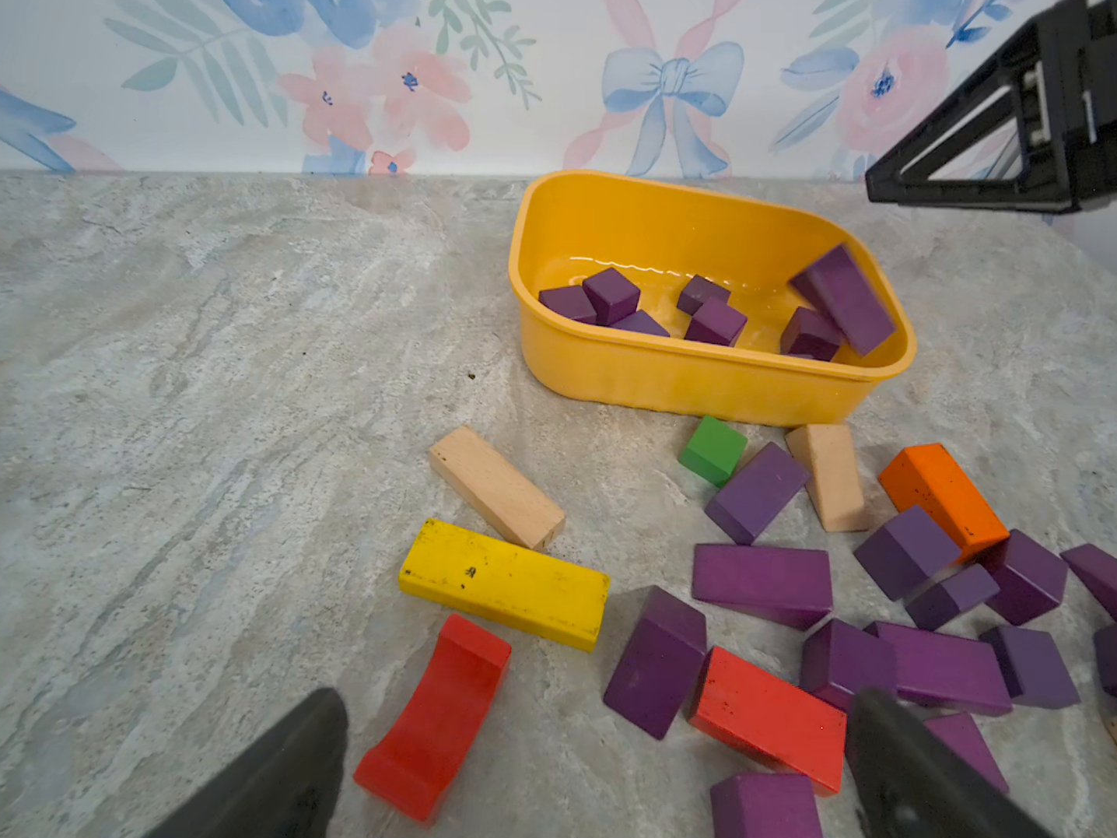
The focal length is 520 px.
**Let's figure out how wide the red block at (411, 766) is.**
0.028 m, roughly.

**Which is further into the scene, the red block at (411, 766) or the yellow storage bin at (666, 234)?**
The yellow storage bin.

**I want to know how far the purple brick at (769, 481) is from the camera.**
Roughly 0.291 m from the viewpoint.

